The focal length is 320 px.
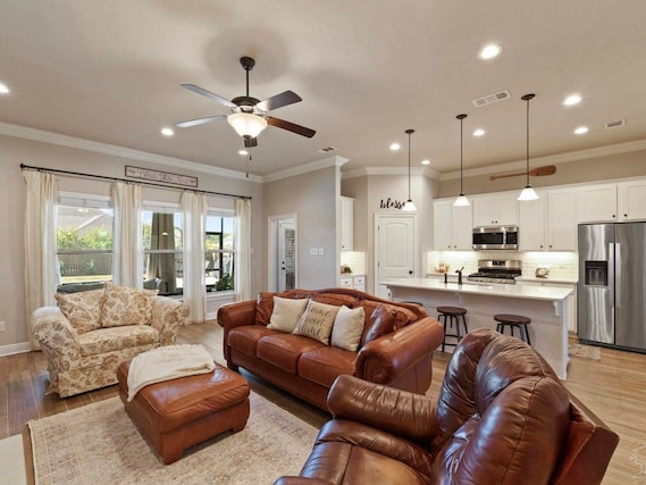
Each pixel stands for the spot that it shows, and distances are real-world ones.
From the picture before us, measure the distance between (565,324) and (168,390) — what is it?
386 centimetres

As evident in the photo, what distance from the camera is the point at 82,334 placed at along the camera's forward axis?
133 inches

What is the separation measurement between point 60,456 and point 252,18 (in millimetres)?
3220

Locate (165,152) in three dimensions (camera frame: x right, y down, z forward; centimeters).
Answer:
(-256, -146, 532)

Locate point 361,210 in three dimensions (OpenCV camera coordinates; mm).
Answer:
(756, -619, 6281)

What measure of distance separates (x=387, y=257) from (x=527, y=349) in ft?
16.0

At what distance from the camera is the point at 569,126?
4.09 m

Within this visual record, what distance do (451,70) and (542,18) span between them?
0.75 metres

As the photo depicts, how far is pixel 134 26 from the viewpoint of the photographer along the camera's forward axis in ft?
7.65

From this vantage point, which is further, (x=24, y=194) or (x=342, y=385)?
(x=24, y=194)

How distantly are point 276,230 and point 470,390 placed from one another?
19.2 ft

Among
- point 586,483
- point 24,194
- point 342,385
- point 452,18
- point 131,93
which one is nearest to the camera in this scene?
point 586,483

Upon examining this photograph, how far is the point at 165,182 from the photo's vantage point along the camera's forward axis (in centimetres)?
561

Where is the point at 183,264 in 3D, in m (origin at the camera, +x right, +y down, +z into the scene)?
(-2.52, 0.39, 5.92)

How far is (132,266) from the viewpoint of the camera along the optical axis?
16.8 ft

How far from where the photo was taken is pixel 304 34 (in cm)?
239

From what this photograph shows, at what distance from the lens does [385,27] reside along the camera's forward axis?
2306 mm

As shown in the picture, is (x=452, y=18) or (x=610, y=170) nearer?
(x=452, y=18)

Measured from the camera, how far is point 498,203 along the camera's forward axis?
5.75 m

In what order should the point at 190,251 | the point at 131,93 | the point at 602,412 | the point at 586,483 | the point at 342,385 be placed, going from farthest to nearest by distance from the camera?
the point at 190,251
the point at 131,93
the point at 602,412
the point at 342,385
the point at 586,483

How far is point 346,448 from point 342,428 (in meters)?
0.14

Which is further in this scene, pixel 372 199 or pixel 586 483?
pixel 372 199

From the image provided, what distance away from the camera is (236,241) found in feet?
21.8
